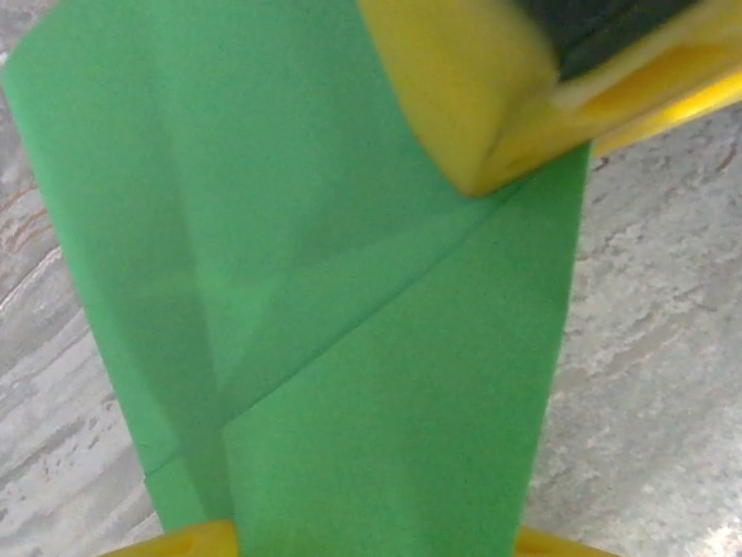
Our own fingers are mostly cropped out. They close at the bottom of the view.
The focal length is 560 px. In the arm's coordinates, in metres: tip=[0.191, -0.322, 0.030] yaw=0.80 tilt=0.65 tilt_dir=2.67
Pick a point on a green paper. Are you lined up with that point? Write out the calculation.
Green paper: pixel (327, 330)
Where the gripper would land if it went straight down: (347, 551)
Offset right in the image ≈ -0.002 m
Offset up in the image ≈ 0.037 m
Image right, in the arm's axes = (cos(yaw), sin(yaw)) = (cos(0.80), sin(0.80)) = (0.697, 0.717)
Image up, in the arm's axes = (-sin(yaw), cos(yaw)) = (-0.717, 0.697)
Move = offset right × image right + offset up × image up = -0.002 × (0.697, 0.717) + 0.037 × (-0.717, 0.697) = (-0.028, 0.024) m
Target = tip + move = (0.191, -0.322) + (-0.028, 0.024) = (0.163, -0.298) m
Length of the move = √((-0.028)² + 0.024²) = 0.037 m
Lined up (within 0.02 m)? 0.037 ≥ 0.02, so no
